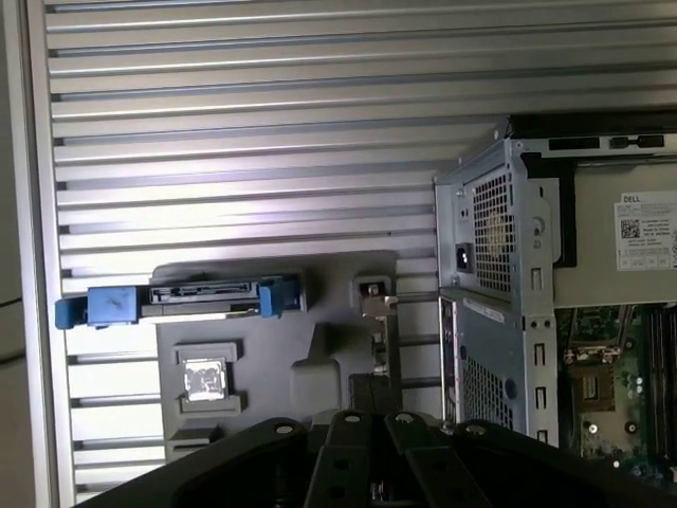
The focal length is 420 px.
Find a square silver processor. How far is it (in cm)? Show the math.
Pixel: (203, 373)
Endpoints: (204, 359), (206, 400)
Size in the image = √((206 − 204)² + (400 − 359)²) = 41 px
Physical size ≈ 3.6 cm
Depth = focal length × physical size / size in the image = 420 × 3.6 / 41 = 36.9 cm
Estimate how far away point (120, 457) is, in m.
0.379
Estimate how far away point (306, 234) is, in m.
0.377
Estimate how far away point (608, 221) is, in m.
0.223
